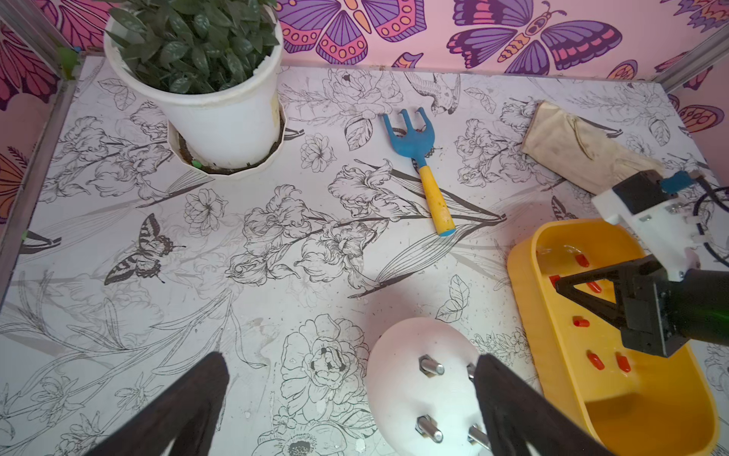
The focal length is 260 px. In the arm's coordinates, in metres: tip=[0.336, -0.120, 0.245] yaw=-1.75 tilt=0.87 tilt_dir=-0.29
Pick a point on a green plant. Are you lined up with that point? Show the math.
Green plant: pixel (201, 49)
Where the gripper would land, going straight down: (327, 347)
Offset right in the picture ~ -0.128 m
Offset up in the picture ~ 0.235 m
Picture right, in the arm's axes = (cos(yaw), sin(yaw)) = (cos(-1.75), sin(-1.75)) = (-0.178, -0.984)
Picture up, in the arm's axes = (-sin(yaw), cos(yaw)) = (0.984, -0.178)
Move = offset right * picture right + offset up * picture up = -0.128 * (-0.178, -0.984) + 0.235 * (0.984, -0.178) = (0.254, 0.084) m
Goal = tip + move = (0.336, -0.120) + (0.254, 0.084) = (0.590, -0.036) m
Distance to move = sqrt(0.254**2 + 0.084**2) = 0.268 m
Lined up (within 0.02 m)? 0.268 >= 0.02, so no
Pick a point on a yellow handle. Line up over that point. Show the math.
Yellow handle: pixel (436, 199)
Where the gripper would land, going straight down: (327, 347)
Offset right in the picture ~ 0.150 m
Offset up in the picture ~ 0.183 m
Picture right, in the arm's axes = (cos(yaw), sin(yaw)) = (cos(-1.75), sin(-1.75)) = (-0.178, -0.984)
Picture up, in the arm's axes = (-sin(yaw), cos(yaw)) = (0.984, -0.178)
Move = offset right * picture right + offset up * picture up = 0.150 * (-0.178, -0.984) + 0.183 * (0.984, -0.178) = (0.153, -0.180) m
Goal = tip + move = (0.336, -0.120) + (0.153, -0.180) = (0.489, -0.300) m
Distance to move = sqrt(0.153**2 + (-0.180)**2) = 0.236 m
Already lined up (within 0.02 m)? 0.236 >= 0.02, so no
